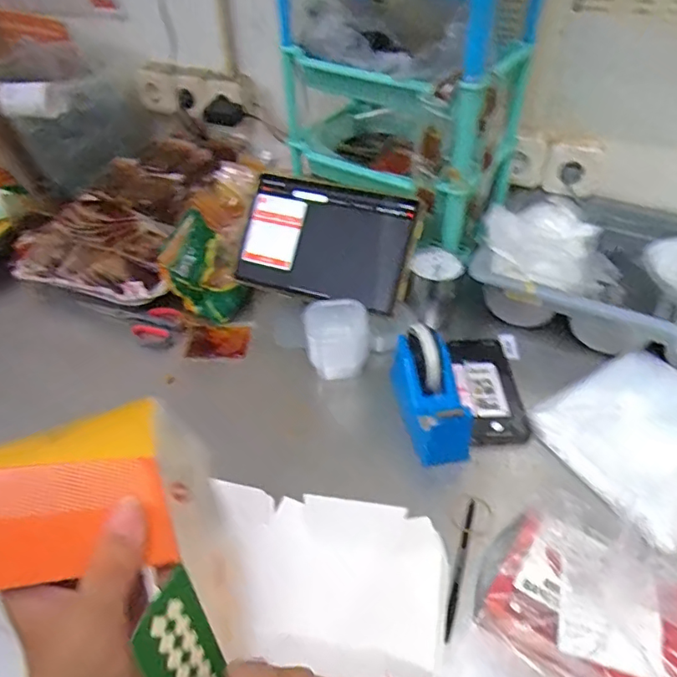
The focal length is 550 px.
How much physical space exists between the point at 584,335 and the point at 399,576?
42.6 cm

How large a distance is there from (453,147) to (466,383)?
305 mm

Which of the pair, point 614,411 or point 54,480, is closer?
point 54,480

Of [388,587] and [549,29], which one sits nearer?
[388,587]

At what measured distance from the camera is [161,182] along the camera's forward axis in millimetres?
1040

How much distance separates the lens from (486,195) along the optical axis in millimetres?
807

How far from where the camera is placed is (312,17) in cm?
78.3

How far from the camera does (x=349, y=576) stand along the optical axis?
1.798 feet

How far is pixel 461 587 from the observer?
54.1 cm

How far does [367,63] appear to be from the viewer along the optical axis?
2.488 feet

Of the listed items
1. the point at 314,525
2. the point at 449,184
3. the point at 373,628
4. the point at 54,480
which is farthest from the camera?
the point at 449,184

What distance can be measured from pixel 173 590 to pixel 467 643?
1.204 feet

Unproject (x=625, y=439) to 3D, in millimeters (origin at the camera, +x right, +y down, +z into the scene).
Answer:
(327, 115, 625)

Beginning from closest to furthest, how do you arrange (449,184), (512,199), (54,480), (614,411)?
(54,480)
(614,411)
(449,184)
(512,199)

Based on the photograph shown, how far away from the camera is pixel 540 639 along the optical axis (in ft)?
1.495

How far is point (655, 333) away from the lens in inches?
28.04

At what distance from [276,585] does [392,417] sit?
30.6cm

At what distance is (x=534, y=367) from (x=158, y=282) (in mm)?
583

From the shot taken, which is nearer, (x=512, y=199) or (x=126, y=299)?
(x=126, y=299)

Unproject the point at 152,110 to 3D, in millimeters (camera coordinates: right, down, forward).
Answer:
(-413, -506, 1219)

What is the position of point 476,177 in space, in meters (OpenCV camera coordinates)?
(0.189, -0.220, 0.749)

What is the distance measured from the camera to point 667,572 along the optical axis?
15.62 inches

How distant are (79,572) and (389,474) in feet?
1.995
